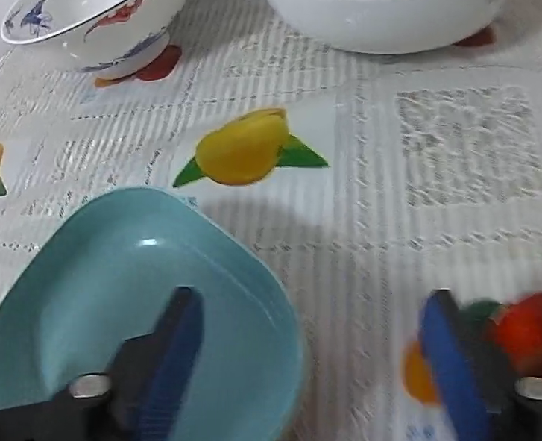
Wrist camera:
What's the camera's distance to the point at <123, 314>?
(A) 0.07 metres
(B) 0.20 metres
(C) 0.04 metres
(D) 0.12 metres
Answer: B
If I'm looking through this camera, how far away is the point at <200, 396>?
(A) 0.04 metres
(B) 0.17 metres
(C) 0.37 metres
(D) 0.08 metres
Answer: B
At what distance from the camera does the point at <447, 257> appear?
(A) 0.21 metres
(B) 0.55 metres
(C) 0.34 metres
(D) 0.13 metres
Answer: A
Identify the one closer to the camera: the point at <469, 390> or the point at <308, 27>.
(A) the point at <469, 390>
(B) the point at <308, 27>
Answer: A
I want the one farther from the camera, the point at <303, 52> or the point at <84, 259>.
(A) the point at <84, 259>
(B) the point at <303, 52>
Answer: B
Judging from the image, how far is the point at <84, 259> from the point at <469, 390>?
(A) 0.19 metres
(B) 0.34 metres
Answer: A
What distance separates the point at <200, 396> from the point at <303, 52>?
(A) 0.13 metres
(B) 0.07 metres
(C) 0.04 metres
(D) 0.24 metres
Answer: D
